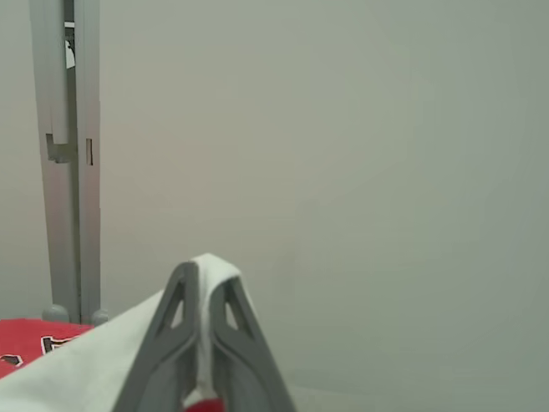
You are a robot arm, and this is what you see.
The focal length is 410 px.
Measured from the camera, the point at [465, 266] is 616 millimeters away.
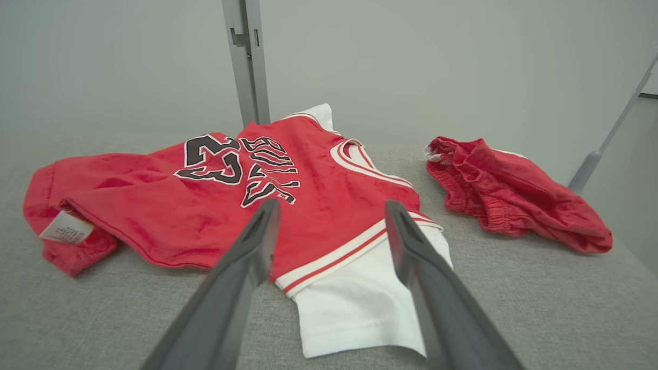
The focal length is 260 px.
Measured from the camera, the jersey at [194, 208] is 236 millimeters away.
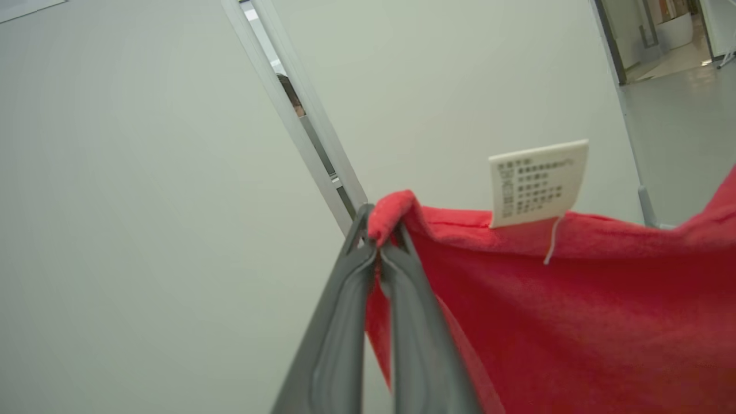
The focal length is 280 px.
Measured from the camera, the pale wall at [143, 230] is 464 millimeters away.
